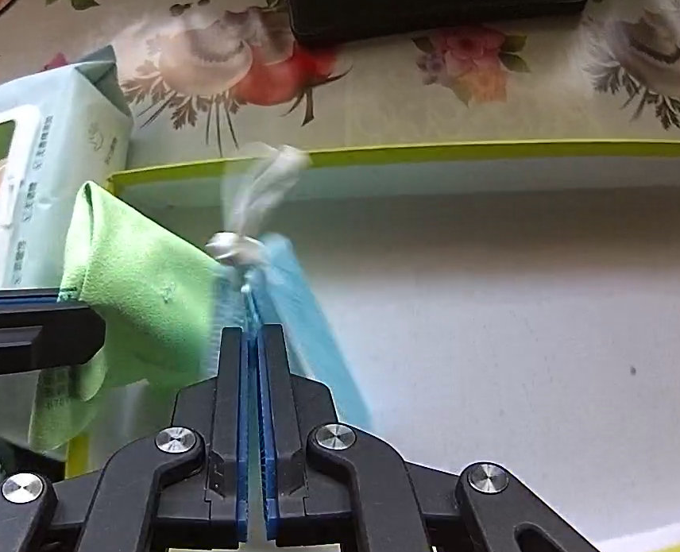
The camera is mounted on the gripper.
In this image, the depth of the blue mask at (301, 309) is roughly 14.7 centimetres.
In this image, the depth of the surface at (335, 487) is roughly 7.9 centimetres.
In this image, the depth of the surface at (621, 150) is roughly 16.3 centimetres.
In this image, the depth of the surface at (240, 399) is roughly 9.7 centimetres.
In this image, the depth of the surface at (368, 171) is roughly 18.3 centimetres.
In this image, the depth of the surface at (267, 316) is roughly 13.3 centimetres.
